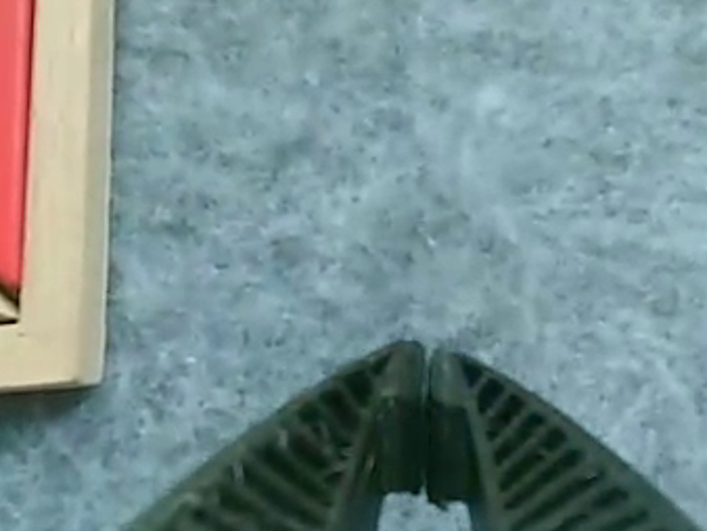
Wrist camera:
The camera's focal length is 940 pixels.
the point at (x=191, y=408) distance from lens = 15.3 cm.
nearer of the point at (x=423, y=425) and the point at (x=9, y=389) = The point at (x=423, y=425).
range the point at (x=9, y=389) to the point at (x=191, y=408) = 2.6 cm.
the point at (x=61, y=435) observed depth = 15.5 cm.
